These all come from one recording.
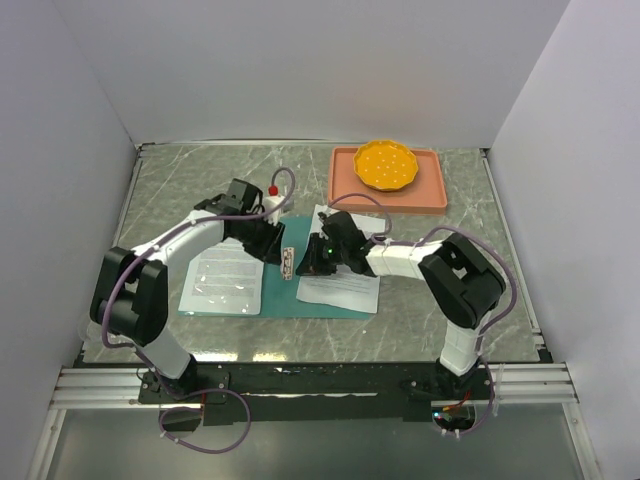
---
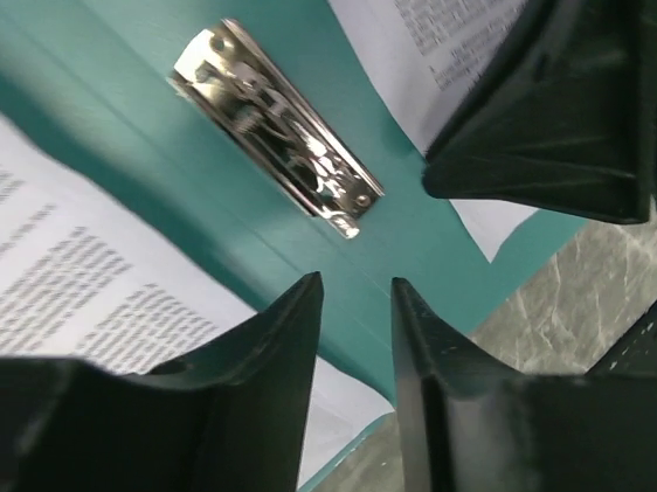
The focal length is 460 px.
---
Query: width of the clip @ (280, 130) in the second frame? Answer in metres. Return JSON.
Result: {"answer_m": 0.033}
